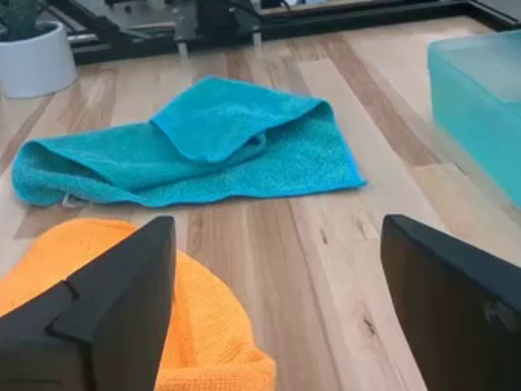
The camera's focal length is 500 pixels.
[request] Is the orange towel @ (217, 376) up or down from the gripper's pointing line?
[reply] Down.
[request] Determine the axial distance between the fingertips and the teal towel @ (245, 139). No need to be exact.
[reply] About 30 cm.
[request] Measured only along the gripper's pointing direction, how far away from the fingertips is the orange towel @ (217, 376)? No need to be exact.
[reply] About 7 cm.
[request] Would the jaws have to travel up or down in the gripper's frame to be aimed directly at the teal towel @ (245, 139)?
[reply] Down.
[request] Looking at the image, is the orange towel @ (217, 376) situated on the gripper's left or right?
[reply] Left.
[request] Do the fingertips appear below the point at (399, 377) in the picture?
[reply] No.
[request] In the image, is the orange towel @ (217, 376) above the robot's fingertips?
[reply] No.
